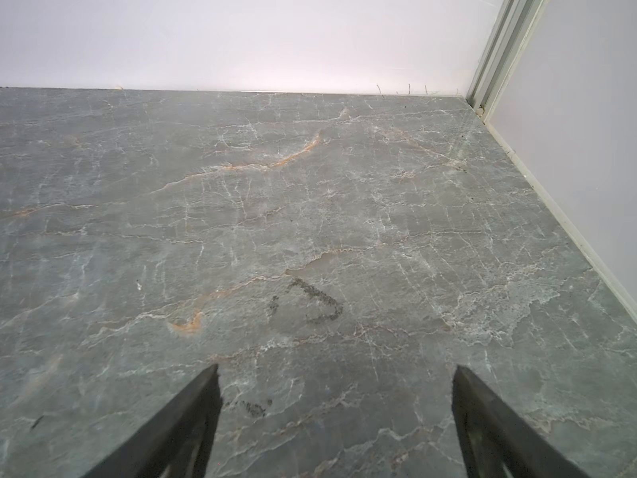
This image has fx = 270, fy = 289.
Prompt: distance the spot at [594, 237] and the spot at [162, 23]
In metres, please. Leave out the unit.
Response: 0.522

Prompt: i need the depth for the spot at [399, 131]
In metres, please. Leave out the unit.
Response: 0.316

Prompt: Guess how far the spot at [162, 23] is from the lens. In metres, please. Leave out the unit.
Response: 0.341

